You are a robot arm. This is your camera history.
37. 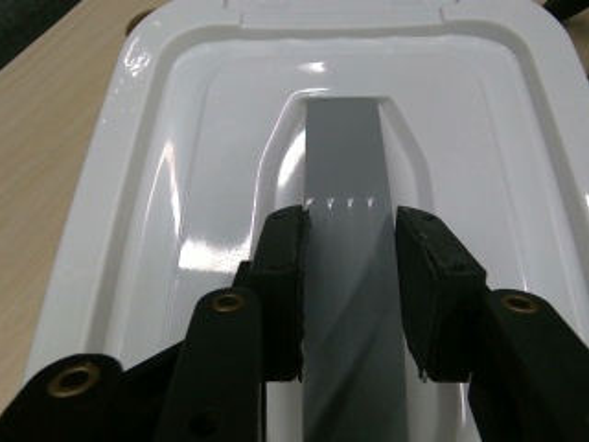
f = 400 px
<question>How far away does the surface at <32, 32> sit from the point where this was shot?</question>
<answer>From the viewpoint of this photo, the surface at <32, 32> is 1.301 m away.</answer>
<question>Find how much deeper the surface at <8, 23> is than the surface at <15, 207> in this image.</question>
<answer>Along the optical axis, the surface at <8, 23> is offset behind the surface at <15, 207> by 1.023 m.</answer>
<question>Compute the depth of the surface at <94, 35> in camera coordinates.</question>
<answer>The camera depth at the surface at <94, 35> is 0.369 m.</answer>
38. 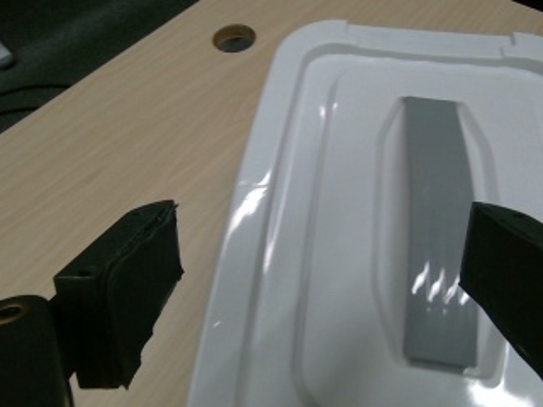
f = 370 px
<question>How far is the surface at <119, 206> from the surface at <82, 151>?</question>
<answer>The actual distance between the surface at <119, 206> and the surface at <82, 151> is close to 0.077 m.</answer>
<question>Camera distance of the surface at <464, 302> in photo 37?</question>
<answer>From the lens, the surface at <464, 302> in photo 37 is about 0.074 m away.</answer>
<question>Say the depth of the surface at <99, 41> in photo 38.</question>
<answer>The surface at <99, 41> in photo 38 appears at a camera distance of 1.435 m.</answer>
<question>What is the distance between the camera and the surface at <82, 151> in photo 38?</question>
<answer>Along the camera's viewing axis, the surface at <82, 151> in photo 38 is 0.353 m out.</answer>
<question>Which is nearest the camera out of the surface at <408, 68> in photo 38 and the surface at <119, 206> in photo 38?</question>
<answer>In the comparison between the surface at <408, 68> in photo 38 and the surface at <119, 206> in photo 38, the closer to the camera is the surface at <408, 68> in photo 38.</answer>
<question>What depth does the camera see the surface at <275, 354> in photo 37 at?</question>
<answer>The camera sees the surface at <275, 354> in photo 37 at a depth of 0.081 m.</answer>
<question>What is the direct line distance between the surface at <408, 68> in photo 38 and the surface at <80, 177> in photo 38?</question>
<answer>A string stretched from the surface at <408, 68> in photo 38 to the surface at <80, 177> in photo 38 would measure 0.287 m.</answer>
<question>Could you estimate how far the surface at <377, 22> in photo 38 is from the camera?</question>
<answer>Seen from the camera, the surface at <377, 22> in photo 38 lies at a depth of 0.423 m.</answer>
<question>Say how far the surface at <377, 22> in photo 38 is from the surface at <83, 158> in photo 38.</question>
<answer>As the crow flies, the surface at <377, 22> in photo 38 to the surface at <83, 158> in photo 38 is 0.350 m.</answer>
